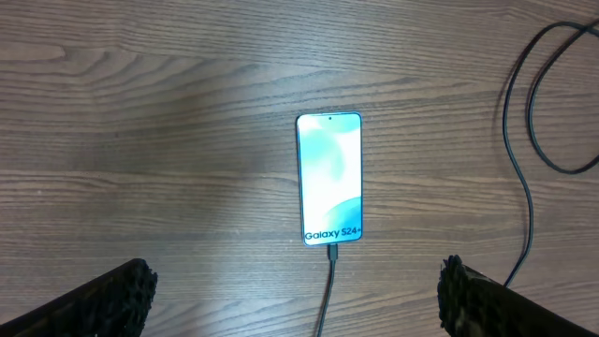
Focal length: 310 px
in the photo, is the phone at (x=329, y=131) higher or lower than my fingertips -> In the photo, the phone at (x=329, y=131) appears higher than the fingertips.
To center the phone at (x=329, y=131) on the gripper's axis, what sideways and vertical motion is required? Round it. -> You'd move 3 centimetres right and 4 centimetres down.
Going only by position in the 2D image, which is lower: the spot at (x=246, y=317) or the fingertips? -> In the 2D image, the spot at (x=246, y=317) appears lower than the fingertips.
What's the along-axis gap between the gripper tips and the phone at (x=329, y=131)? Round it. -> 26 centimetres in the pointing direction.
